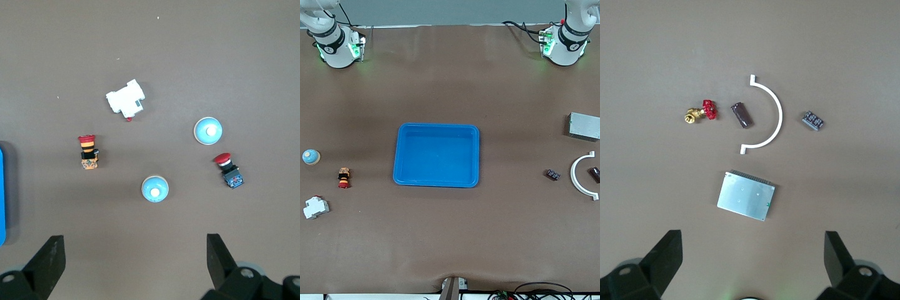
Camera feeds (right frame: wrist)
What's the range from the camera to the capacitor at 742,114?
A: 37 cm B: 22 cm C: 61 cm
C

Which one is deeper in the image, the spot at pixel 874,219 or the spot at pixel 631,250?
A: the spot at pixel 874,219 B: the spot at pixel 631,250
B

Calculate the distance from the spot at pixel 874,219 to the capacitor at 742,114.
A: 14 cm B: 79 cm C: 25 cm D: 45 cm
D

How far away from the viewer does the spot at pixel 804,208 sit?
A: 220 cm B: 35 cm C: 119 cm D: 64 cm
D

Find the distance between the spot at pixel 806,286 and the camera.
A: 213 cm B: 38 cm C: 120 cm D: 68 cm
D

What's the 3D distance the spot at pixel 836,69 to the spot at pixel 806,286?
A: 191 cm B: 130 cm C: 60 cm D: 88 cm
C

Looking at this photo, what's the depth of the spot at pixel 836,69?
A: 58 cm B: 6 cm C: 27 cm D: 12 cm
A

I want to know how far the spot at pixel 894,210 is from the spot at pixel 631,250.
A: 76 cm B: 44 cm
A

